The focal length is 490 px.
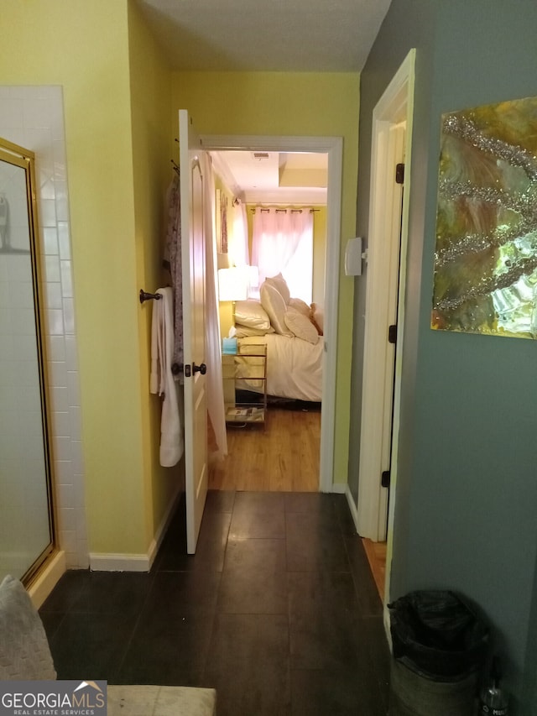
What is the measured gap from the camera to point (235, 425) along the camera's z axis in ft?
14.2

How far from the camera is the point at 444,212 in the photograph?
4.68ft

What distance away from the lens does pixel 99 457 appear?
2207mm

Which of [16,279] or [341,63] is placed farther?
[341,63]

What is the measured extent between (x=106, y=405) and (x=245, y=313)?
3.12 metres

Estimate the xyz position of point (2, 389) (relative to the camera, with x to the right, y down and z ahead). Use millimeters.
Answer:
(-1196, 143, 2182)

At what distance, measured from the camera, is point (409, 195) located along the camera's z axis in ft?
5.57

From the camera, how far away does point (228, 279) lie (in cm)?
446

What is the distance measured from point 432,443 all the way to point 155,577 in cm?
145

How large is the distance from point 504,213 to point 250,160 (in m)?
3.72

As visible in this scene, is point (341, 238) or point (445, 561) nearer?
point (445, 561)

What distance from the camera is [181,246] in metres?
2.13

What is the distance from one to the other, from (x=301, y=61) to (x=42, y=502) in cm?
254

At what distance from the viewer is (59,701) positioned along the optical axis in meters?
0.97

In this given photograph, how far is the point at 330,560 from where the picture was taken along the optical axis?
2.38 metres

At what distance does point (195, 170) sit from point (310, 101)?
88cm

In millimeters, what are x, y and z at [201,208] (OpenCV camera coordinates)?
(-356, -796, 2590)

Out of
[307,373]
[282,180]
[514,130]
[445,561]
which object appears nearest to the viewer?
[514,130]

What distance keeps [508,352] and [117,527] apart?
1.82m

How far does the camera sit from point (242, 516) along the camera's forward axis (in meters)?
2.79

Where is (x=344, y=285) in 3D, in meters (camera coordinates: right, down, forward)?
(0.45, -0.43, 2.90)

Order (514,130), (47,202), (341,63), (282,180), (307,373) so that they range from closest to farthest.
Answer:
(514,130)
(47,202)
(341,63)
(307,373)
(282,180)

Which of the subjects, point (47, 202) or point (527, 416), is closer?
point (527, 416)
